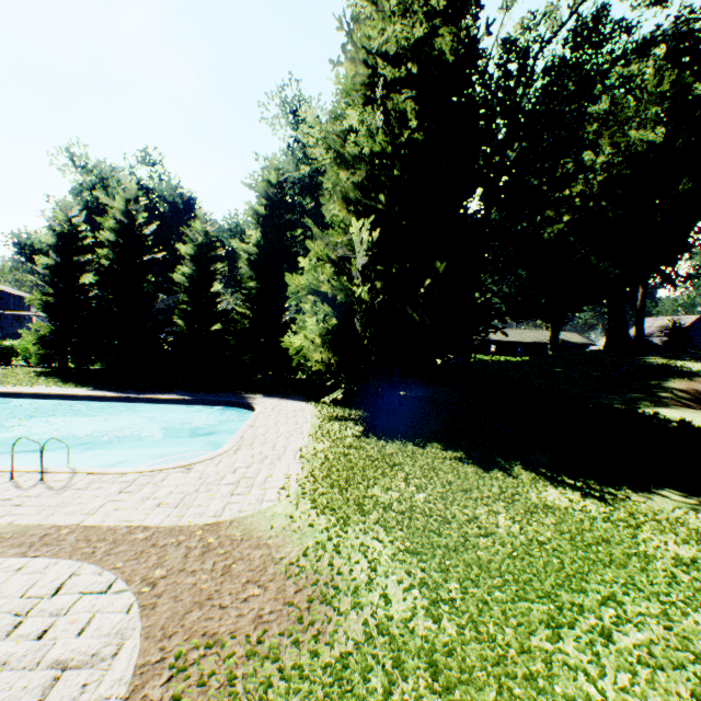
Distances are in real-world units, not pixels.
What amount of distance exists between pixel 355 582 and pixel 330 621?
2.89 feet

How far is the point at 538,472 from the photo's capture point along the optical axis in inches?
422

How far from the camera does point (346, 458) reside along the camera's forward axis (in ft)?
35.9

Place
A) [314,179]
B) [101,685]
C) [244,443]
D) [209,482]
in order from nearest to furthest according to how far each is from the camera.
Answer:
[101,685] < [209,482] < [244,443] < [314,179]

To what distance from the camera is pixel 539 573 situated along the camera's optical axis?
5.93 m

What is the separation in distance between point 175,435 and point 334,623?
16.9 m

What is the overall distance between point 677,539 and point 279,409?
574 inches

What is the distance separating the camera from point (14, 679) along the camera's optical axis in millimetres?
3764

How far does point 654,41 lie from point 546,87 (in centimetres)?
329

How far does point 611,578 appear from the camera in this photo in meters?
5.88

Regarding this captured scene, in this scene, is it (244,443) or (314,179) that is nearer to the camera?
(244,443)

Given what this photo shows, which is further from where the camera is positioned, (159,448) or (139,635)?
(159,448)

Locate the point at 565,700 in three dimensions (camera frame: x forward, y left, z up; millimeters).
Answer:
(3877, -2381, -3871)

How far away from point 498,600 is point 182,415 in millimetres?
17655

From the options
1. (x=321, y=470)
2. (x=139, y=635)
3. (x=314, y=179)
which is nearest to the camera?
(x=139, y=635)

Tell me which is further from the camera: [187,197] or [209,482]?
[187,197]

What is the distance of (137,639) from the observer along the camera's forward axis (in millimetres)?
4328

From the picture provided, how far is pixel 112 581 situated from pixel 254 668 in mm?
2816

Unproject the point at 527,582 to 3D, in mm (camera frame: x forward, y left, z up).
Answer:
(5703, -2878, -3769)

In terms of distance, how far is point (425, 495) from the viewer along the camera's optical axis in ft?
28.2

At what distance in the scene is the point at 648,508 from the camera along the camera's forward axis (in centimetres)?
862

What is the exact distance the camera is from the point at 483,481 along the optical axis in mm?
9703

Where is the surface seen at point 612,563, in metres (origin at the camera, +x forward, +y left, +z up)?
(6.33, -4.74, -3.85)
